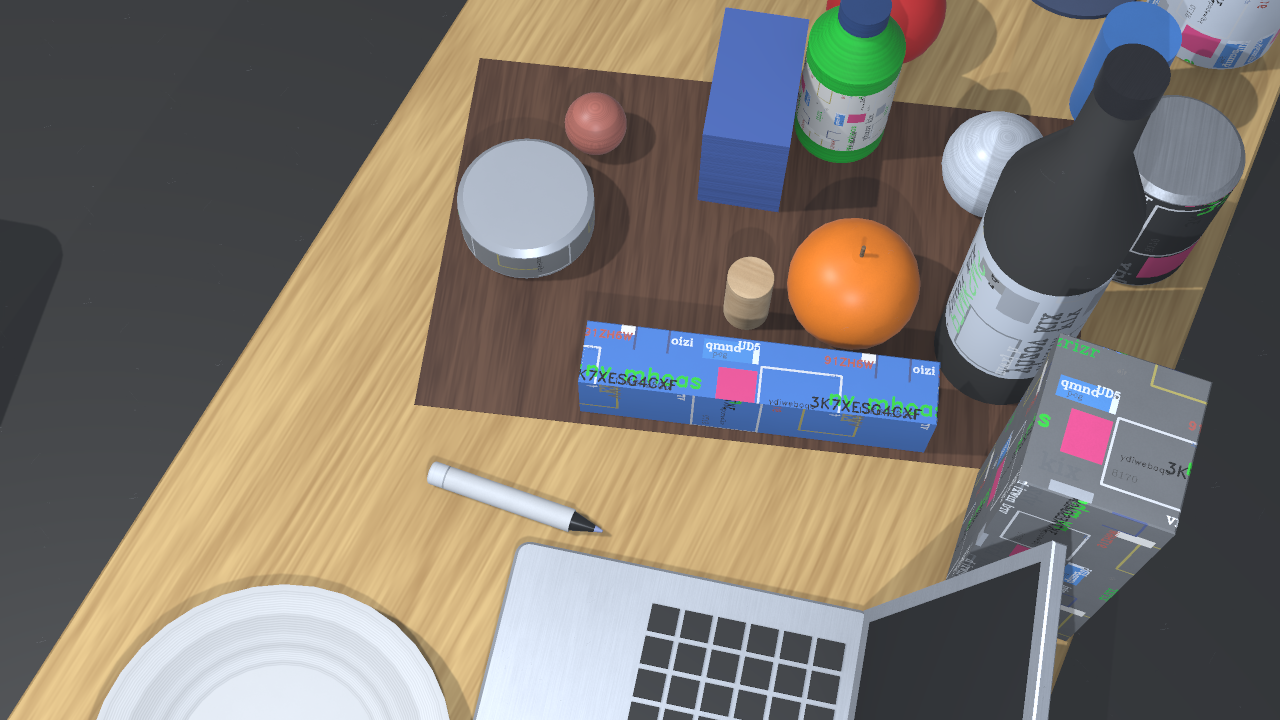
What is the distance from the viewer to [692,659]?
0.903 meters

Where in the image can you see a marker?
(508,498)

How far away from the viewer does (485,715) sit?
89.0 cm

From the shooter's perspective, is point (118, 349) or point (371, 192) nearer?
point (371, 192)

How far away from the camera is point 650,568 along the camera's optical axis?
92.5 cm

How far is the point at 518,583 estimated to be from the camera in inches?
36.24

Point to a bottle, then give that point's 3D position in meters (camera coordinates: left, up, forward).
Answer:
(1052, 235), at (-0.205, 0.062, 0.802)

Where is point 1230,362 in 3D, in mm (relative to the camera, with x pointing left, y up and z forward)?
(-741, -3, 2022)

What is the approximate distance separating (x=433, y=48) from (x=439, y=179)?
3.975 ft

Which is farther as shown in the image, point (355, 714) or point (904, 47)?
point (904, 47)

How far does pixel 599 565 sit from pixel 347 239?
0.890 ft

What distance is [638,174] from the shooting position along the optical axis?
104.3cm

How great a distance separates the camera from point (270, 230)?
6.846ft

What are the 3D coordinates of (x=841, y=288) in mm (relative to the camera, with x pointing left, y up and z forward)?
(-117, 41, 935)

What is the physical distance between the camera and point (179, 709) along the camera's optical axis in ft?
2.937

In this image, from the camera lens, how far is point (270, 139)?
7.027 ft

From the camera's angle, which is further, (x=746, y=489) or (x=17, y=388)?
(x=17, y=388)

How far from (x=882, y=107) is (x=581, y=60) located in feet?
0.688

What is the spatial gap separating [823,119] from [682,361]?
189mm
